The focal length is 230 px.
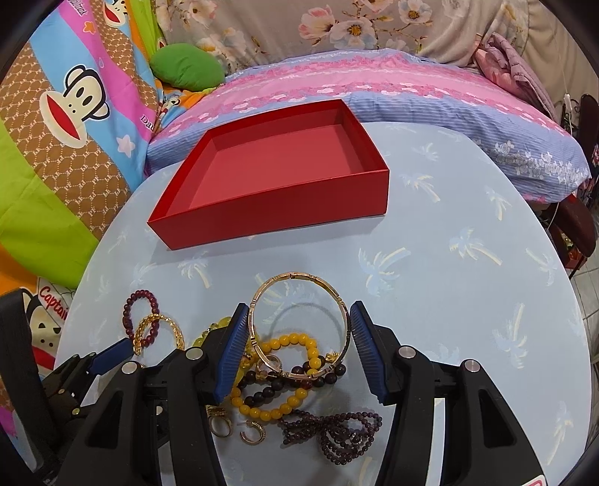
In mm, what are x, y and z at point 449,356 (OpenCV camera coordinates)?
(102, 72, 124)

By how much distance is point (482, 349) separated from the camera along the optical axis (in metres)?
0.12

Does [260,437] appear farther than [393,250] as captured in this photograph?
No

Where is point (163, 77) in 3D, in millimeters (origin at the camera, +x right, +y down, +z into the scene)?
(-526, -665, 580)

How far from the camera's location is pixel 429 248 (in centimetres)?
17.8

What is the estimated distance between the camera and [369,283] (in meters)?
0.17

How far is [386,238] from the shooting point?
19.4 centimetres

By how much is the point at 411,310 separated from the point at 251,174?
0.26 m

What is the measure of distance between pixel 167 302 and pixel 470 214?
31.8 cm

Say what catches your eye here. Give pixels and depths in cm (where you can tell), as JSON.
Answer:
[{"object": "thin gold bangle", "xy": [296, 277]}, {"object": "table", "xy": [449, 262], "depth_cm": 16.6}, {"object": "dark purple bead necklace", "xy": [337, 430]}, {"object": "hoop earring", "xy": [253, 436]}, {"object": "red box", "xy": [262, 209], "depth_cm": 20.5}]

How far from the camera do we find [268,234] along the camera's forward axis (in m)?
0.23

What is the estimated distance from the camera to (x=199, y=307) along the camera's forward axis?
0.619ft

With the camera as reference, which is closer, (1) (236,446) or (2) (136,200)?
(1) (236,446)

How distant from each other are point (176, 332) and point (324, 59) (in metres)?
1.10

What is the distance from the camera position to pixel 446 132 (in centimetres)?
29.8

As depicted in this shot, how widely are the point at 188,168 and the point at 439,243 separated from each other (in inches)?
12.68

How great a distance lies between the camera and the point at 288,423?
0.383ft
